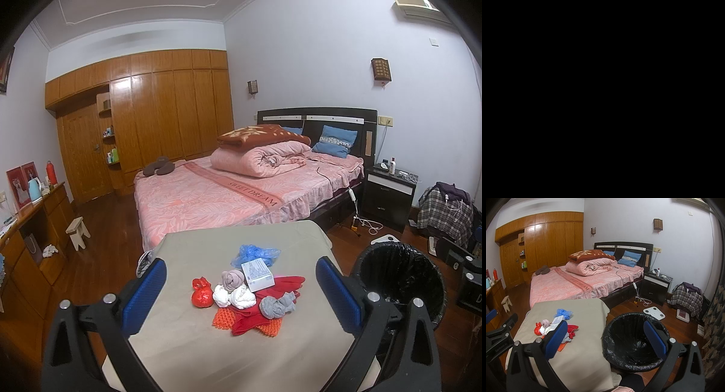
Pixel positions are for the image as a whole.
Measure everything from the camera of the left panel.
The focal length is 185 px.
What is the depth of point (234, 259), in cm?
51.0
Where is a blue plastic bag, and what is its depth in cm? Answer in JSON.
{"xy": [254, 253], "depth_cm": 49.8}
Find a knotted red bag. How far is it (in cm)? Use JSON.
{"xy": [201, 292], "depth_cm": 38.0}
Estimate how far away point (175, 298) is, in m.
0.408
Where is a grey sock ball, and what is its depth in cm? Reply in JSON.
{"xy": [276, 306], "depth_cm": 32.2}
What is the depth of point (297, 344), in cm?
27.4
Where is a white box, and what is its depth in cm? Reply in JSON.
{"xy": [257, 272], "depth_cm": 39.6}
